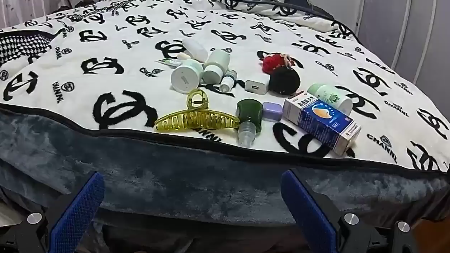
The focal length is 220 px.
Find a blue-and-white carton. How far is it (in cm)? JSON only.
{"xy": [323, 122], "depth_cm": 25.7}
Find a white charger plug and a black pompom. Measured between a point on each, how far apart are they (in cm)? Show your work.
White charger plug: at (256, 86), depth ~ 38.3 cm
Black pompom: at (284, 81), depth ~ 36.4 cm
Difference across the image ~ 4.9 cm
Depth difference = 38.3 - 36.4 = 1.9 cm
Total distance = sqrt(difference across the image**2 + depth difference**2) = sqrt(4.9**2 + 1.9**2) = 5.3 cm
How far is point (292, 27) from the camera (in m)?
0.796
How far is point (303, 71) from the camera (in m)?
0.452
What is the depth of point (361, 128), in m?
0.283
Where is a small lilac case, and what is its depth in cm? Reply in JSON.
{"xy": [271, 110], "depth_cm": 30.2}
